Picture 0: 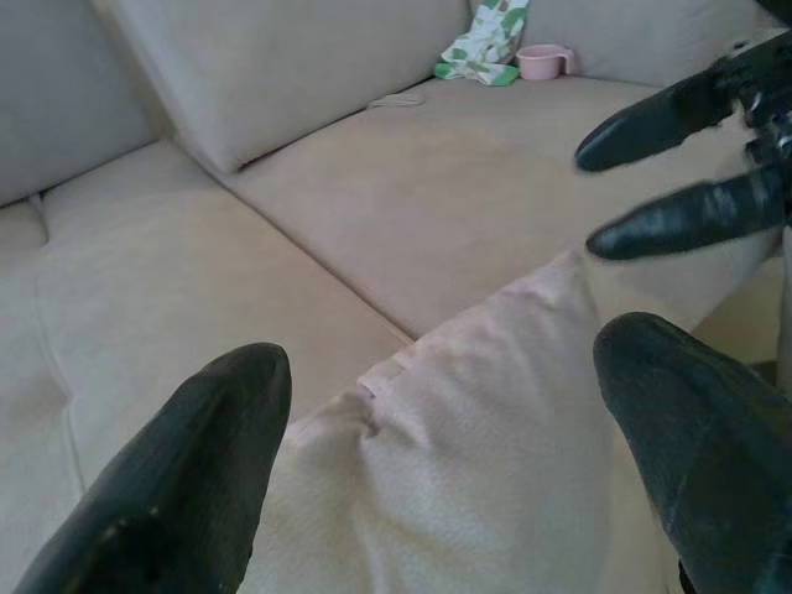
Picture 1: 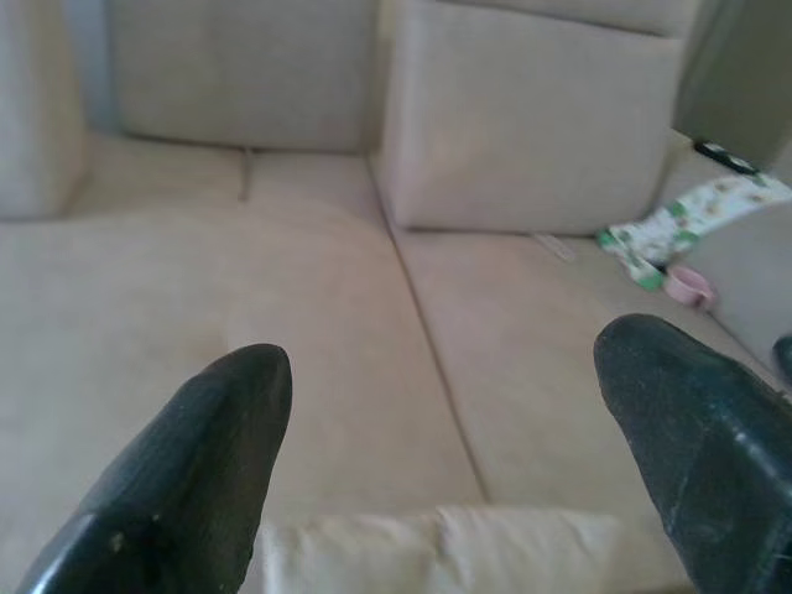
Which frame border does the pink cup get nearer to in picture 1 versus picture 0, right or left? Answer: right
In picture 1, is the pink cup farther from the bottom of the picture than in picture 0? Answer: no
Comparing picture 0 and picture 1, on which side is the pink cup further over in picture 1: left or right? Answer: right
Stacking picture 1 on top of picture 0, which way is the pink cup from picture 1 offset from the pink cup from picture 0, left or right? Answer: right
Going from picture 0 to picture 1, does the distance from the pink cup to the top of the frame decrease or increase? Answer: increase
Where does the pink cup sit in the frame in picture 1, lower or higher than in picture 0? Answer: lower
